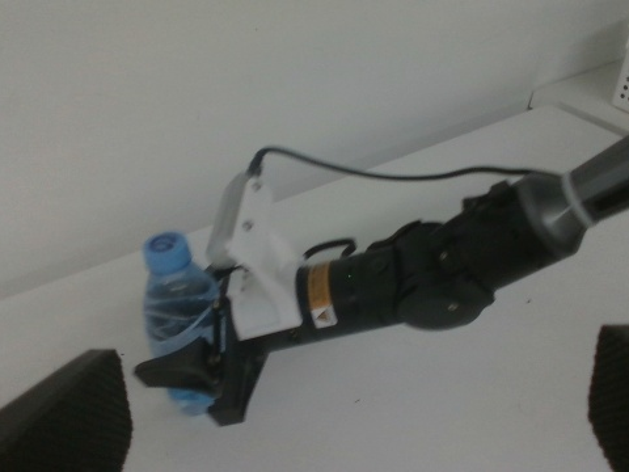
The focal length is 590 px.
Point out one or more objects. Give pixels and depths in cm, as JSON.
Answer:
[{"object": "bottle", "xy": [174, 308], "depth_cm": 42.2}]

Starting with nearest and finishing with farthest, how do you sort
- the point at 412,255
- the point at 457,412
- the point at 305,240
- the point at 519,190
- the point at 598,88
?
the point at 519,190 → the point at 412,255 → the point at 457,412 → the point at 305,240 → the point at 598,88

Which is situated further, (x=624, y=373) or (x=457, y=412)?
(x=457, y=412)

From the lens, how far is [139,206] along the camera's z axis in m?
0.713

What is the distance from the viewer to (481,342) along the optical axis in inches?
22.14

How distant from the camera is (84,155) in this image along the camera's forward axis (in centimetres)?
64.0

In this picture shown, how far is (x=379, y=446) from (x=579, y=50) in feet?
2.769

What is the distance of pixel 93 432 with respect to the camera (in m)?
0.109

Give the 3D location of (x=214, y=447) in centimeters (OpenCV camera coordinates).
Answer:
(-7.9, 16.8, 47.6)

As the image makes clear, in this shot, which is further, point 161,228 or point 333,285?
point 161,228

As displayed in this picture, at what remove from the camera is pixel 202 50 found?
64.8 centimetres

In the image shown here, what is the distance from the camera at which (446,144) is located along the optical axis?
0.829m

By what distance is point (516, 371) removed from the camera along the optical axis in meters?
0.537

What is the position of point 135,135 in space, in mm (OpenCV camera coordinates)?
(-196, -110, 659)

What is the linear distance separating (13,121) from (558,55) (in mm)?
841

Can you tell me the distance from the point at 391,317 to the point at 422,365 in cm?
17.0

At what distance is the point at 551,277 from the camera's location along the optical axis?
63.5cm

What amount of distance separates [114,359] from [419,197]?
25.48 inches
